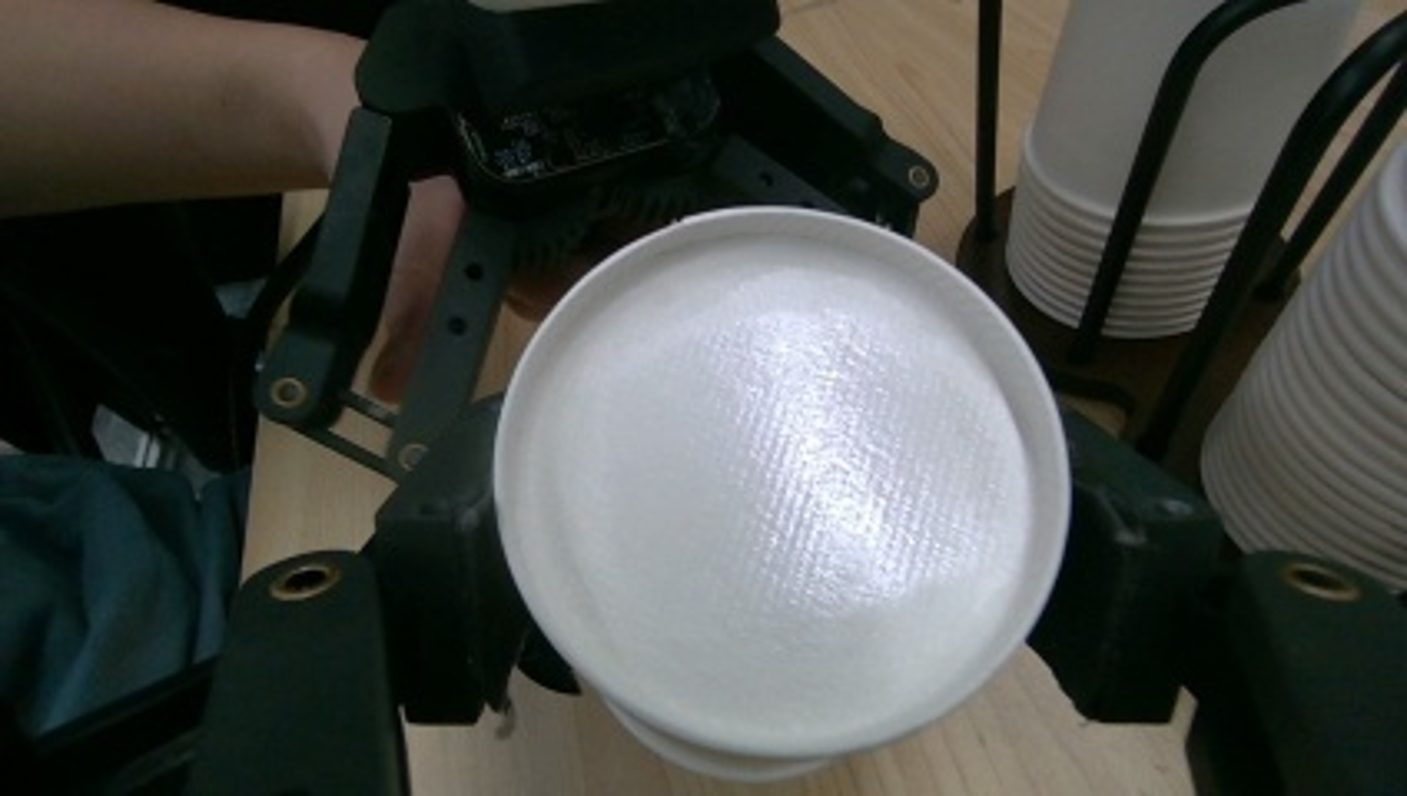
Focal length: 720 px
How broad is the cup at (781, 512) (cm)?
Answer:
about 5.6 cm
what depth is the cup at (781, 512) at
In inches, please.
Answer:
about 2.9 in
